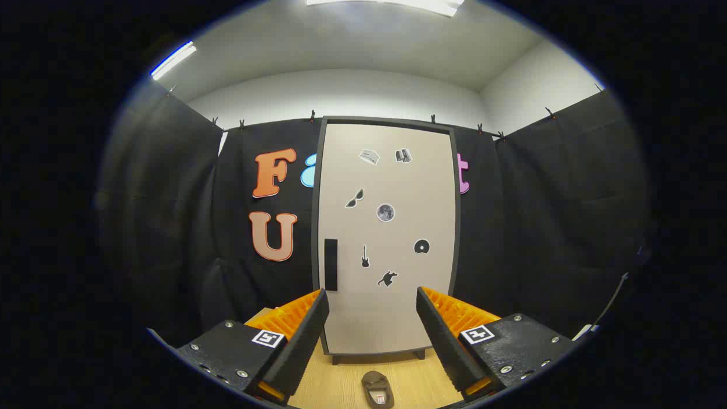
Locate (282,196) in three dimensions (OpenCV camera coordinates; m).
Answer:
(-0.445, -0.056, 0.980)

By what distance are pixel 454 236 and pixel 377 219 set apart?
0.683ft

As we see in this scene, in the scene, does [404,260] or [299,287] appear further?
[299,287]

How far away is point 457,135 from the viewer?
1.133 m

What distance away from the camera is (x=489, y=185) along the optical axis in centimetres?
102.4

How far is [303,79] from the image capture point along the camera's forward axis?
4.272 ft

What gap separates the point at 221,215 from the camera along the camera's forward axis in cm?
94.0

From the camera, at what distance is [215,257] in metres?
0.868

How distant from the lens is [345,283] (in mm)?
408

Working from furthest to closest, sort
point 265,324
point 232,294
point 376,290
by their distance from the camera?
point 232,294 → point 376,290 → point 265,324

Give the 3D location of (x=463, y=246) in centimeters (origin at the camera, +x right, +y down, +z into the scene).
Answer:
(64.8, 30.4, 108.6)

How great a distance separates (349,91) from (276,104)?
60.8cm

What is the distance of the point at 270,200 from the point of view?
0.977 metres

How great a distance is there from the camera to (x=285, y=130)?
41.99 inches

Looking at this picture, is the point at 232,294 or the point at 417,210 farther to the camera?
the point at 232,294

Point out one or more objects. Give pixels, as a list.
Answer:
- light wood floor [411,379]

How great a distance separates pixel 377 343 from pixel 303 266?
638 mm

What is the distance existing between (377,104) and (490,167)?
3.206 feet
